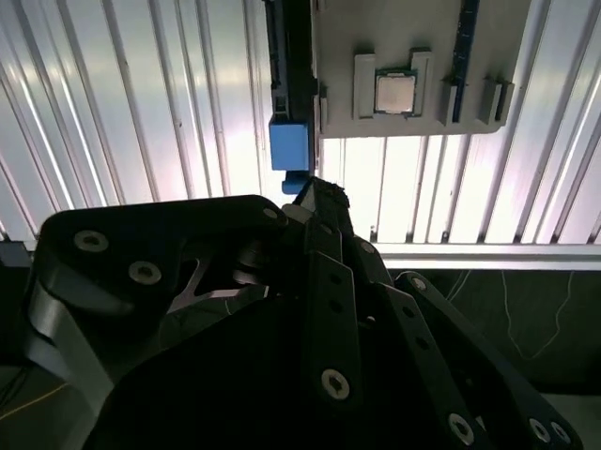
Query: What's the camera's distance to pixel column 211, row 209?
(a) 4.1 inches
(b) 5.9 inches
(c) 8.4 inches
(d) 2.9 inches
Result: a
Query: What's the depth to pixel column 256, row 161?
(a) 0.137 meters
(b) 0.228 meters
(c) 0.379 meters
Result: c
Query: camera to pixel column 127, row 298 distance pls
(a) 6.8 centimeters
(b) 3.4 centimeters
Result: a
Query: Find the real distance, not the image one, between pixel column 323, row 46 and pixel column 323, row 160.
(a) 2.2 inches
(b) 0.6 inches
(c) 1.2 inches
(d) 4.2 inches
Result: d
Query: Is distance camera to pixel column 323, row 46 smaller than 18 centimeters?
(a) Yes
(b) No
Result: b
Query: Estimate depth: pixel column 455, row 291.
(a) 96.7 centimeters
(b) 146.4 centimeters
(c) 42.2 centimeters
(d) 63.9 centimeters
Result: b
